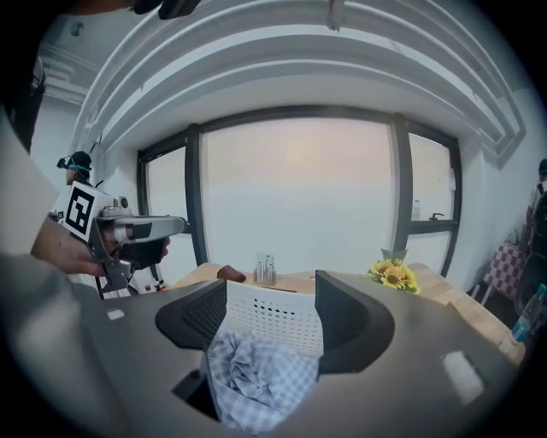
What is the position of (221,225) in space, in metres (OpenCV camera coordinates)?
(-0.426, 0.068, 1.034)

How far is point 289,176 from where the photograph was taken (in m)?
0.878

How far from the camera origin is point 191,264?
114.9 cm

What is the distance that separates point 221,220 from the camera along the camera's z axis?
1026 millimetres

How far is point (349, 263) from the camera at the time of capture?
2.933ft

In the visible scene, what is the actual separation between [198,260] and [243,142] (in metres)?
1.067

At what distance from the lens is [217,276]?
0.598 m

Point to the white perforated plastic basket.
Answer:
(274, 322)

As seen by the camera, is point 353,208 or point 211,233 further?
point 211,233

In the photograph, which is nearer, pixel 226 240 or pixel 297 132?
pixel 297 132

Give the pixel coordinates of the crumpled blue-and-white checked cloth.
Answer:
(255,376)

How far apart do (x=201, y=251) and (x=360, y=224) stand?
4.256ft

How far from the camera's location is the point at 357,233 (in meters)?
0.852

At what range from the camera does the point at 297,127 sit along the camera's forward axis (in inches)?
31.87

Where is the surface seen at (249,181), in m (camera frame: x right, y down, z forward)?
(-0.170, -0.265, 0.933)

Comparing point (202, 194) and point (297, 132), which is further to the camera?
point (202, 194)

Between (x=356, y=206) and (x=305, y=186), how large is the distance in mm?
401

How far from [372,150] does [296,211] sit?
2.398 feet

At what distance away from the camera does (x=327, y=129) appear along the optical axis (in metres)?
0.775
